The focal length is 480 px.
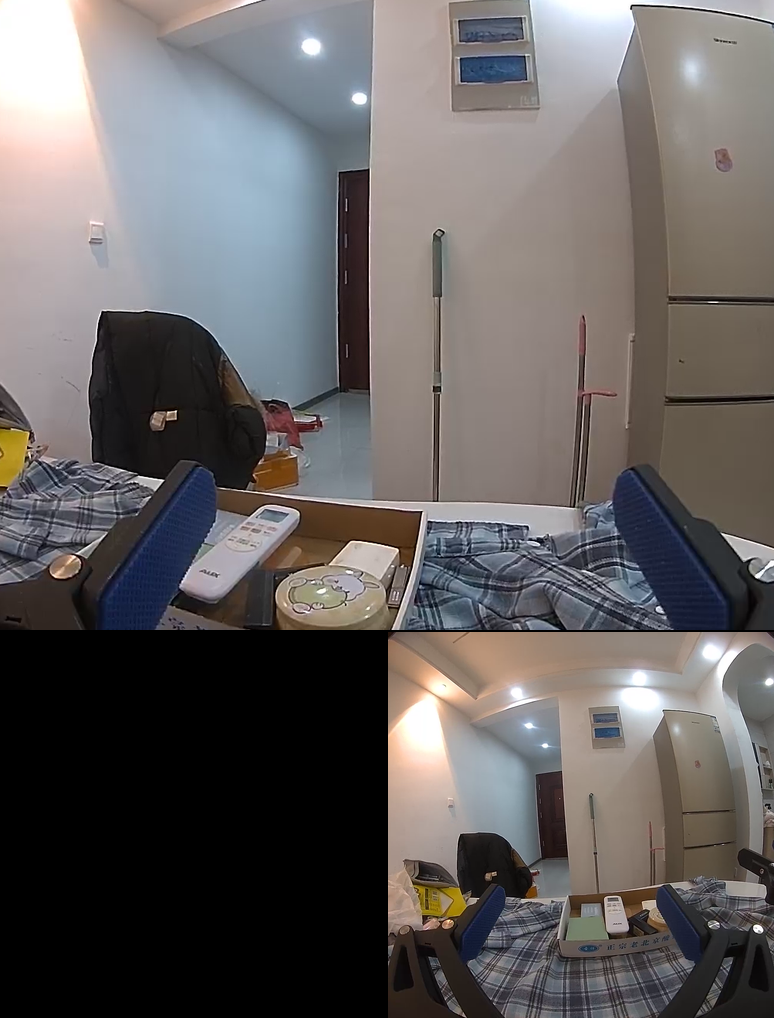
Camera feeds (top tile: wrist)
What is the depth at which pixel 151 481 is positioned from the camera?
0.537 m

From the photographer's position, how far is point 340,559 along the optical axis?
34.1cm

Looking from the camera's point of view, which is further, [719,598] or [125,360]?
[125,360]

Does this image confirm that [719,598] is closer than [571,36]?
Yes

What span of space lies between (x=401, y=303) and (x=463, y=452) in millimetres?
589

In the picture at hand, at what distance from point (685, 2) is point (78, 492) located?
7.691 feet

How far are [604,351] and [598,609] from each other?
1.411m

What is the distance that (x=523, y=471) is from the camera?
1592 millimetres

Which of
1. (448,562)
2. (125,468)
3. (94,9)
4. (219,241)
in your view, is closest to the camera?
(448,562)

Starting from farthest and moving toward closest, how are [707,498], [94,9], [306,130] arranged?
[306,130]
[94,9]
[707,498]

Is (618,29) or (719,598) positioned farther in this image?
(618,29)

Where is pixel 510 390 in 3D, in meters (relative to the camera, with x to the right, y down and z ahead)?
(0.430, 0.261, 1.605)

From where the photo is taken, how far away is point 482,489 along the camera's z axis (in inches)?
64.37

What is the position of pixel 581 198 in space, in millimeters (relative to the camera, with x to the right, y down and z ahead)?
(675, -410, 1519)

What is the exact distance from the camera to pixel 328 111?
3.708 meters

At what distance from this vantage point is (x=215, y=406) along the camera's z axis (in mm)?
1477

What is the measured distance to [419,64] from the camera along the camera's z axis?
1.677 m

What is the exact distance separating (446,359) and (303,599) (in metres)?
1.449

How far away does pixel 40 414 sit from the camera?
1.576 m

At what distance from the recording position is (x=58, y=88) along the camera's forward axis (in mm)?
1545

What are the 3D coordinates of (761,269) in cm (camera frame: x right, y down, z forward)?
(93.9, -12.1, 91.6)

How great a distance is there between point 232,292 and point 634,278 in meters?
2.434

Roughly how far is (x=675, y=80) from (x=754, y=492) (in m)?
1.126
